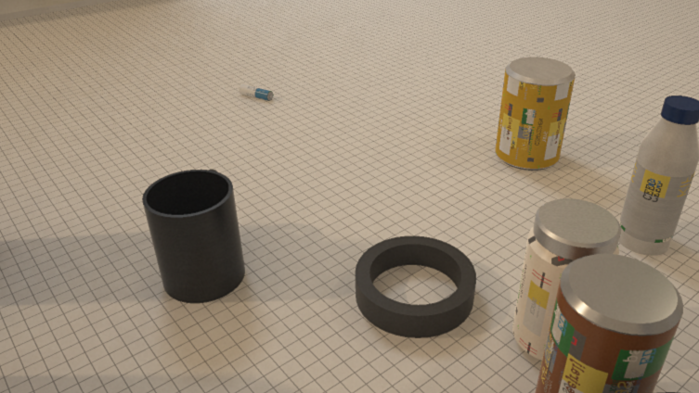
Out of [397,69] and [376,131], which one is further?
[397,69]

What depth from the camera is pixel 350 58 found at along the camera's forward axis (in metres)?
0.98

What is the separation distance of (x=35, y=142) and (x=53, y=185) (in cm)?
12.0

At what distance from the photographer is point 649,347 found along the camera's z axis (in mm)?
316

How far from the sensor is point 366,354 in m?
0.46

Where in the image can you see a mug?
[195, 239]

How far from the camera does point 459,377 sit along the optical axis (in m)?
0.44

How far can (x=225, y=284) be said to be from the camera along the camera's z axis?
0.51m

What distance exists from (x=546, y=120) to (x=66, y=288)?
493 mm

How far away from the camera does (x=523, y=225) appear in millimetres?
589

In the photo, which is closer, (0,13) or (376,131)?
(376,131)

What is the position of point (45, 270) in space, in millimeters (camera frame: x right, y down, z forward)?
(-272, 66, 550)

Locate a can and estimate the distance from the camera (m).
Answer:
[534, 112], 0.633 m

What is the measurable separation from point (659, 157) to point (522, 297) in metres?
0.18

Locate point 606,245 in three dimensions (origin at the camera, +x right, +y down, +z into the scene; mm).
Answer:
(165, 31, 382)

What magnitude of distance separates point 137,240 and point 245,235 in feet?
0.33

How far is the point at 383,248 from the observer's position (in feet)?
1.72

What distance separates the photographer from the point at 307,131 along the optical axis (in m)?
0.77
